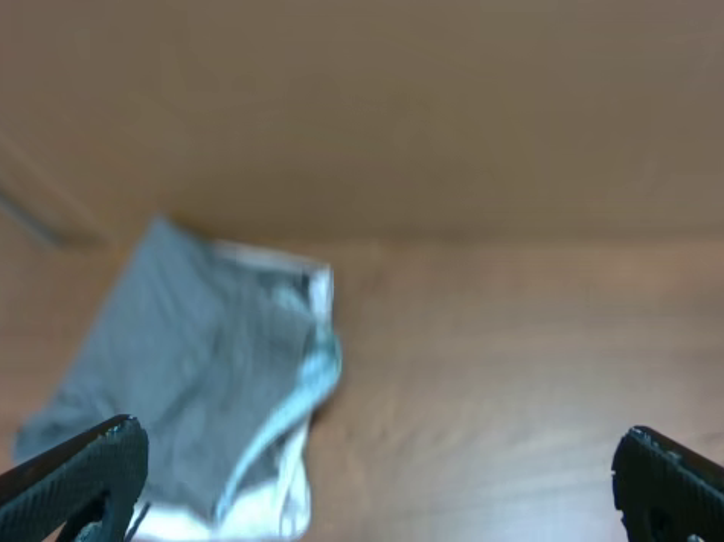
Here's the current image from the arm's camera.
The lateral move that lines the hand up with the wrinkled grey cloth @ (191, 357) is 190 millimeters to the left.
